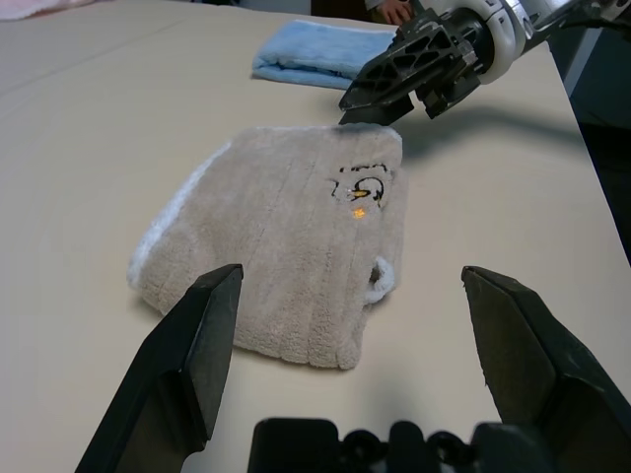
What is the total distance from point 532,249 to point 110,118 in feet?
1.167

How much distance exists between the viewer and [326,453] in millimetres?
59

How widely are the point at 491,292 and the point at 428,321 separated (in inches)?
3.71

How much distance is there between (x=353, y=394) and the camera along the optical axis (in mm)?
162

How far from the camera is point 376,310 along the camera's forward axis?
194 mm

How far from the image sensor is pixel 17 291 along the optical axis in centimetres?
19.8

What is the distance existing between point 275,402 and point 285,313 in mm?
37

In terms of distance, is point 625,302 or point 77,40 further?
point 77,40

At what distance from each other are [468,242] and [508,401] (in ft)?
0.519

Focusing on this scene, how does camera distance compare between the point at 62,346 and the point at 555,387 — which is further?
the point at 62,346

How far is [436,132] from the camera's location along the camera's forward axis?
1.122ft

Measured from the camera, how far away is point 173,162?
293mm

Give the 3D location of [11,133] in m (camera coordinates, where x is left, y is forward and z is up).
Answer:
(0.257, 0.321, 0.091)

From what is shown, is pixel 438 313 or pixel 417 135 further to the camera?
pixel 417 135

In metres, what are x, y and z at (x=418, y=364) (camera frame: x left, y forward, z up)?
(-0.046, 0.173, -0.055)

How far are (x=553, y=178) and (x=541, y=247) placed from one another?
89mm

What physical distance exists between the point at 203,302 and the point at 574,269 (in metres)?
0.219

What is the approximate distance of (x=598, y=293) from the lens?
0.208 meters

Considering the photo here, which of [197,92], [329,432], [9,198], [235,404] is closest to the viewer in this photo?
[329,432]

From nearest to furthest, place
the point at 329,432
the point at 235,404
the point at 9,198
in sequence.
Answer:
the point at 329,432, the point at 235,404, the point at 9,198

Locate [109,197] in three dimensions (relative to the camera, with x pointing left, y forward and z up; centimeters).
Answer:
(13.9, 25.9, 3.0)

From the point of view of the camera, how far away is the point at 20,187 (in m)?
0.265

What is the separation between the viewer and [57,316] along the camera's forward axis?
0.187 metres
